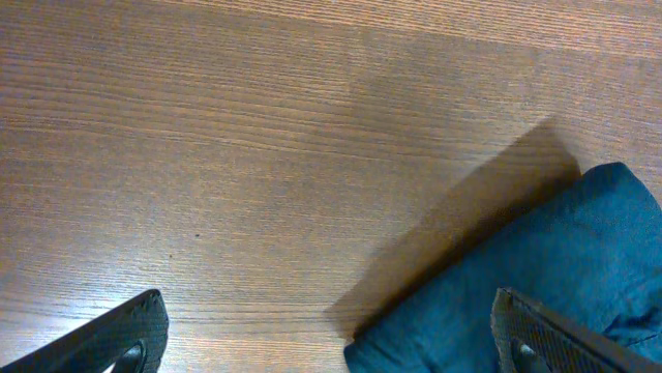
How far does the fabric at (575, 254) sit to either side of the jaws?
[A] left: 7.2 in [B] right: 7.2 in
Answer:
B
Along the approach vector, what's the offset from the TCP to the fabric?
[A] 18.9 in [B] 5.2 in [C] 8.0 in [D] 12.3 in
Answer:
B
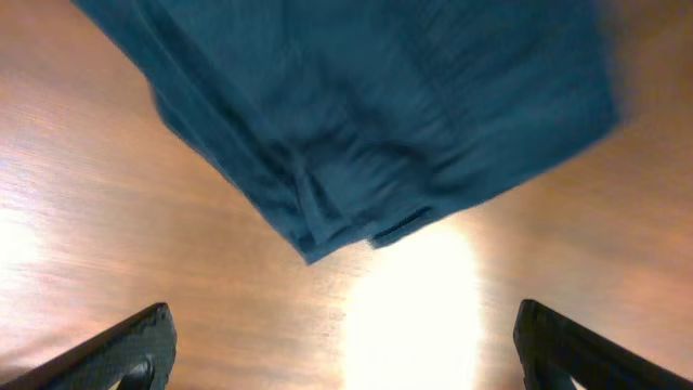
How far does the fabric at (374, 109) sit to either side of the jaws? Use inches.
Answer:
right: 0.7 in
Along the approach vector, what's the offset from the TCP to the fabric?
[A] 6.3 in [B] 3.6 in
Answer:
A
